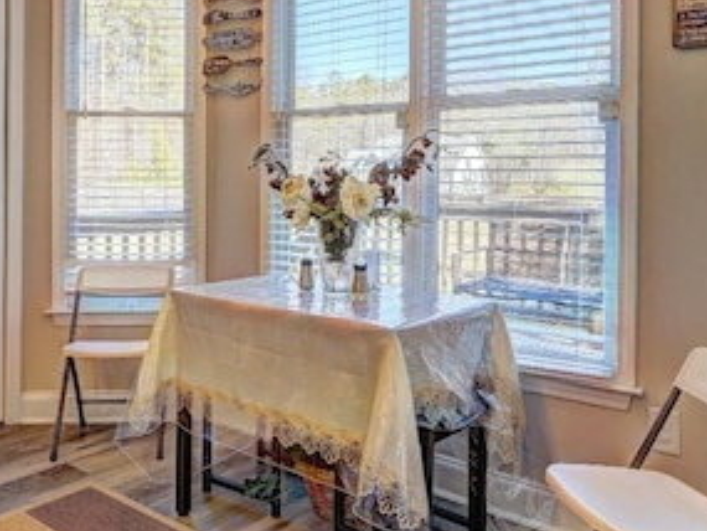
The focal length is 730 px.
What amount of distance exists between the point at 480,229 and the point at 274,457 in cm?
110

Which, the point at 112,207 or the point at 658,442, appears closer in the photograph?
the point at 658,442

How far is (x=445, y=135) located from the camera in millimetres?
2802

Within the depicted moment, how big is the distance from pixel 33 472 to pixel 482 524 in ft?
5.67

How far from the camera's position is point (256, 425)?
2.39 meters

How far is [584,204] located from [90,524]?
199cm

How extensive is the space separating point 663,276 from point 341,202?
1038 millimetres

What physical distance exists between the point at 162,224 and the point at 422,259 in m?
1.34

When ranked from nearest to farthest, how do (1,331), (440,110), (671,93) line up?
(671,93), (440,110), (1,331)

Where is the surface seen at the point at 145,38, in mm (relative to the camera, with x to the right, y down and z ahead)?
(-1017, -1105, 3367)

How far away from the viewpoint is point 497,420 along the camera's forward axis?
249cm

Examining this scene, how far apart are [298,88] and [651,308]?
1.68 m

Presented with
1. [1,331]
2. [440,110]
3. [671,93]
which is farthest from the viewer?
[1,331]

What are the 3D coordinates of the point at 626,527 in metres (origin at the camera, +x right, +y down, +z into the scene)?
(0.60, 0.57, 1.78)

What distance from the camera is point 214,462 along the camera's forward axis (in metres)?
3.17

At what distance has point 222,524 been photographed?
2618 mm

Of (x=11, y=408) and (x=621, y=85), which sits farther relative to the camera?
(x=11, y=408)

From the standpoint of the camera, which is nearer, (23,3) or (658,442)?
(658,442)

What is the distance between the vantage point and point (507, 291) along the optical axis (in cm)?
273

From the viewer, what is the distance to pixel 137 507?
2.69 meters

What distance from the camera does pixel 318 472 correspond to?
254 centimetres

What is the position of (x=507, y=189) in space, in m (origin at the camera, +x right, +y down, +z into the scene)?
(0.54, -0.28, 2.68)

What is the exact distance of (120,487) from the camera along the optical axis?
2.84 metres
